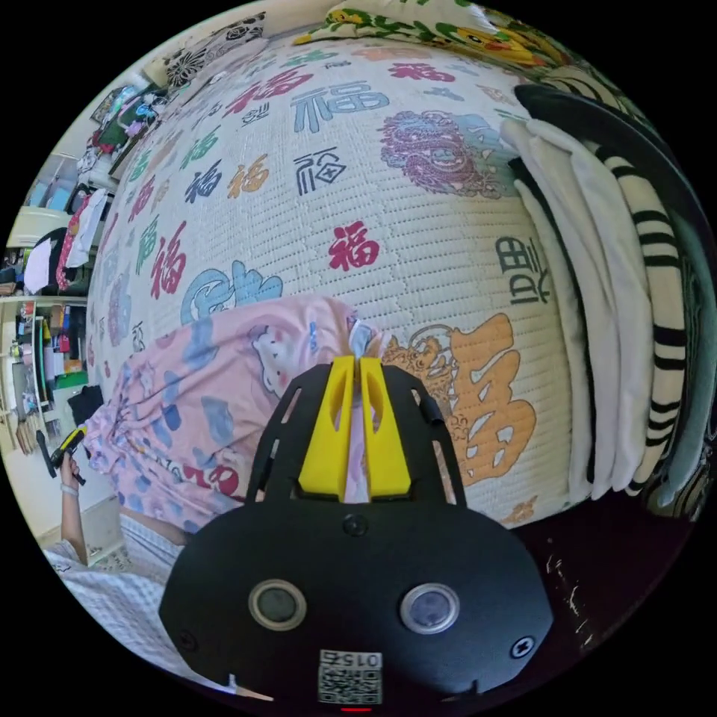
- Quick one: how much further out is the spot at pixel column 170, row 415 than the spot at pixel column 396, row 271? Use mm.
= 51
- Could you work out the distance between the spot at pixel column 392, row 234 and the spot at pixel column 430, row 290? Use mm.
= 61
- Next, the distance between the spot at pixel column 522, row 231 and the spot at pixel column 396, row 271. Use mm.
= 139
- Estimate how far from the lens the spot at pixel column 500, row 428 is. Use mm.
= 162
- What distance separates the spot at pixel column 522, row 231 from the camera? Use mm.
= 141
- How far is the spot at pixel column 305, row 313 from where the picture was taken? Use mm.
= 178
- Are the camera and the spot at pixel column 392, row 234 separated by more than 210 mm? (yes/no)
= No
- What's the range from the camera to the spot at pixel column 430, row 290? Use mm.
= 162
